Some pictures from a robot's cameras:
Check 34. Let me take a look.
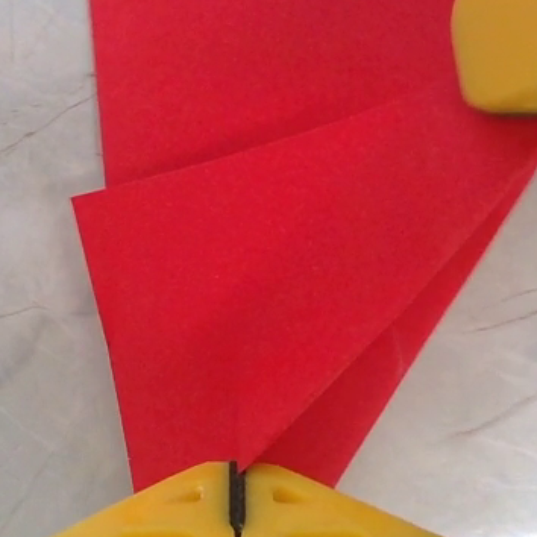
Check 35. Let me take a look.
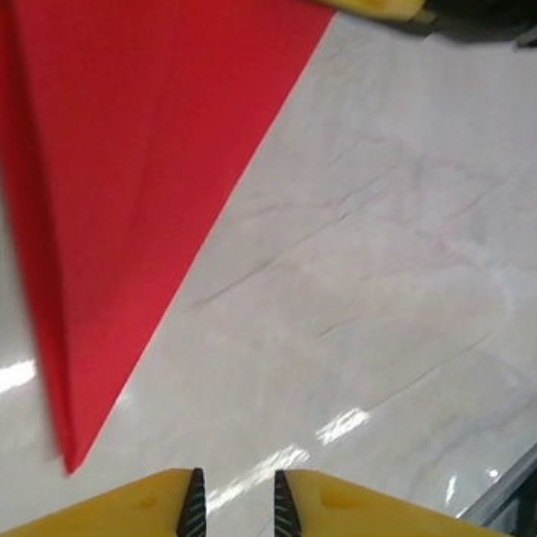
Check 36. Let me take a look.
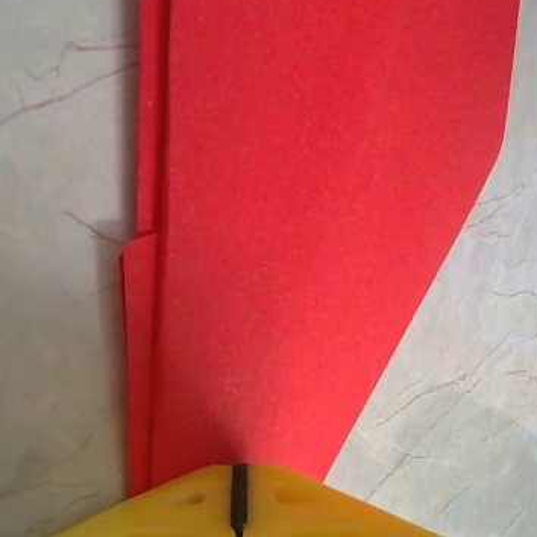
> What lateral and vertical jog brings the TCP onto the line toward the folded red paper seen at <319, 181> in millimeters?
Correction is 12 mm to the right and 45 mm up.
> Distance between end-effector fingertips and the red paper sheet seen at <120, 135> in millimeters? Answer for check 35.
Around 76 mm, I'd say.
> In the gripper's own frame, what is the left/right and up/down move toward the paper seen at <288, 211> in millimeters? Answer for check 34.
9 mm to the right and 34 mm up to line up with the paper seen at <288, 211>.
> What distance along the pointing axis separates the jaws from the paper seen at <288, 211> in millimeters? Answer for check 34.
Estimated 36 mm.
